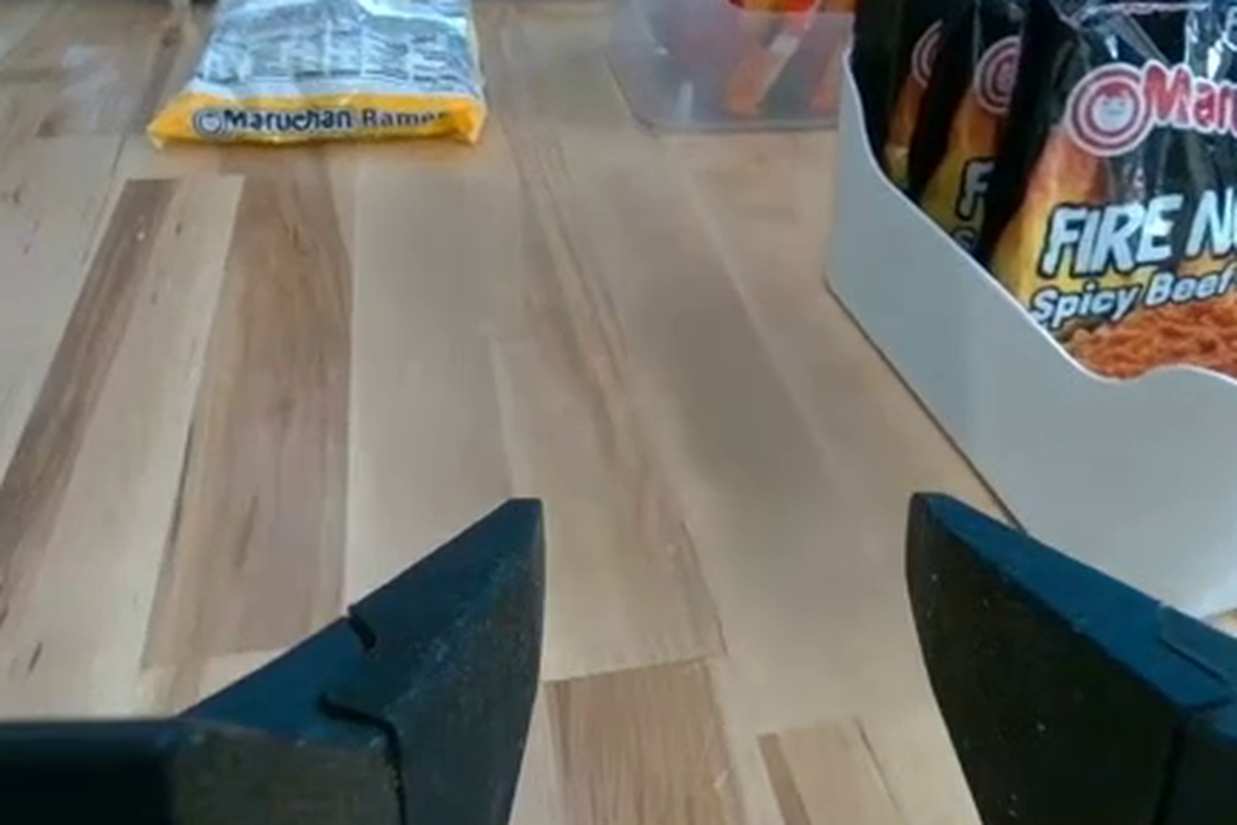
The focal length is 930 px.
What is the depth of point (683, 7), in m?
0.404
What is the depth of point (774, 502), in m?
0.259
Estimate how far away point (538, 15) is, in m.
0.547
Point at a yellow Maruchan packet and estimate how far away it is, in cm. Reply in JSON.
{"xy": [336, 61], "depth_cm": 39.6}
